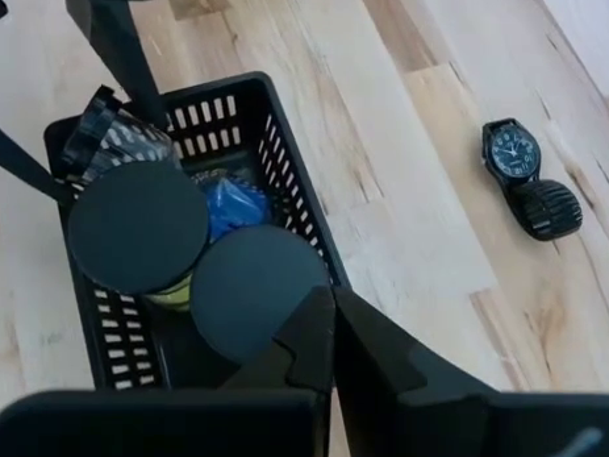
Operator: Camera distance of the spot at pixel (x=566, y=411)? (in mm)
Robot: 36 millimeters
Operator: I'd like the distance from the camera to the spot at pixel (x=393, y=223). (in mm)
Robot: 258 millimeters
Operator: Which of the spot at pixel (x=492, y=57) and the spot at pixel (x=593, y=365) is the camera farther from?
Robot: the spot at pixel (x=492, y=57)
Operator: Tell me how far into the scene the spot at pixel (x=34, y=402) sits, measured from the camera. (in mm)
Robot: 35 millimeters
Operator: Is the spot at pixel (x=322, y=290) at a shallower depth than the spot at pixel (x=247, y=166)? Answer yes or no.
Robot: yes
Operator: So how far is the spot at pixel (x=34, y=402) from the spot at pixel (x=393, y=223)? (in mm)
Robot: 236 millimeters
